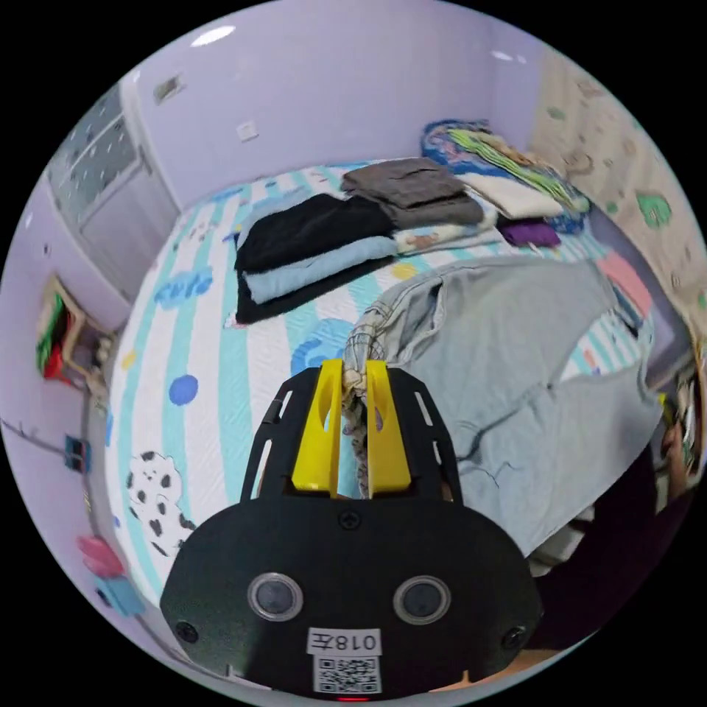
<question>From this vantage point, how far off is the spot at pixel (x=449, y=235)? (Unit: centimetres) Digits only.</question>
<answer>48.9</answer>
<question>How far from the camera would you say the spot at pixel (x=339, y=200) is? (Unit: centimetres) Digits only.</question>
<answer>48.6</answer>
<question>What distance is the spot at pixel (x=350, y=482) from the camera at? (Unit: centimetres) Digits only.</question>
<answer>27.6</answer>
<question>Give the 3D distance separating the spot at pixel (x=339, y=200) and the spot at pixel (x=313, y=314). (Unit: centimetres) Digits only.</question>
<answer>35.9</answer>
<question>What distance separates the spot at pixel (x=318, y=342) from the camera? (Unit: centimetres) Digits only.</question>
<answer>40.7</answer>
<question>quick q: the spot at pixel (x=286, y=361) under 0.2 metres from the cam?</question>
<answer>No.</answer>
